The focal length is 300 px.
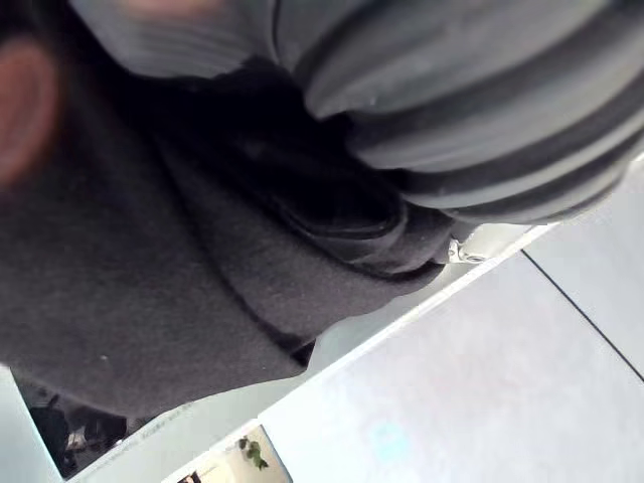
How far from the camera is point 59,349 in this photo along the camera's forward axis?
63 mm

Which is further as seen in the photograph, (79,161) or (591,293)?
(591,293)

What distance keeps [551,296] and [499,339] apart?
13.6 cm

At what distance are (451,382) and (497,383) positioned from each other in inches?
3.36

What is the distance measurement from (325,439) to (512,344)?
1.331 ft

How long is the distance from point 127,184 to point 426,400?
2.127ft

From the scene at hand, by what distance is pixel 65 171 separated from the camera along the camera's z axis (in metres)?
0.054

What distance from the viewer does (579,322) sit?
59.0 cm

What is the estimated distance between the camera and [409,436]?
579mm

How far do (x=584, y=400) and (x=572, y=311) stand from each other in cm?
16.4

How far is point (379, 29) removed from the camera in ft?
0.142

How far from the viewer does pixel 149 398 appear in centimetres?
7.7

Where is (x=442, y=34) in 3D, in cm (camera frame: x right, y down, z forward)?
(1.5, -2.9, 4.1)

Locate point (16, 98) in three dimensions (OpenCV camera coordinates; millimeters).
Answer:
(-50, -25, 48)

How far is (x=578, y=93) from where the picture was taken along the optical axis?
44 millimetres

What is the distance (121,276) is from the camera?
0.062m

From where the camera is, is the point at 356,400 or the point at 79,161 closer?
the point at 79,161

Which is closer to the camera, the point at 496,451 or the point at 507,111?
the point at 507,111

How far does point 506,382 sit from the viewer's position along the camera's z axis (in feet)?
1.906

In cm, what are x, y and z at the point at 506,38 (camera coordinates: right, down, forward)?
(2.3, -2.8, 4.0)

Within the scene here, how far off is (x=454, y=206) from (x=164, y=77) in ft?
0.216
